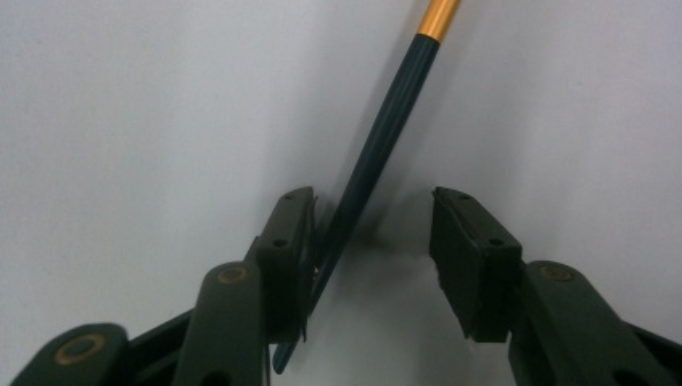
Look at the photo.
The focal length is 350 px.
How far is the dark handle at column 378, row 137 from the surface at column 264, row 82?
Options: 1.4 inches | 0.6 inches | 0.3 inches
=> 1.4 inches
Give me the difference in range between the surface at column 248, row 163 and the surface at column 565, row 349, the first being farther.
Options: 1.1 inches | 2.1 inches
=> 2.1 inches
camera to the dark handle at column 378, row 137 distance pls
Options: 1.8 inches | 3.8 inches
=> 3.8 inches
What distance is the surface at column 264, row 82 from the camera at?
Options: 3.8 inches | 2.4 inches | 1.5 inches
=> 3.8 inches
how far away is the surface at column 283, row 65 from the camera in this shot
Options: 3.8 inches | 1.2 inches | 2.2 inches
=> 3.8 inches
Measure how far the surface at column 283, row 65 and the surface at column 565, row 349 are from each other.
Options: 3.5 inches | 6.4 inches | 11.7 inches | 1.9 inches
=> 3.5 inches
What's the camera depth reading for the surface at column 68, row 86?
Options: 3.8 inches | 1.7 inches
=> 3.8 inches
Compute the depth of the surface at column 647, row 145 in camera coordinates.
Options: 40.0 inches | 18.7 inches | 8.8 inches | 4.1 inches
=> 4.1 inches
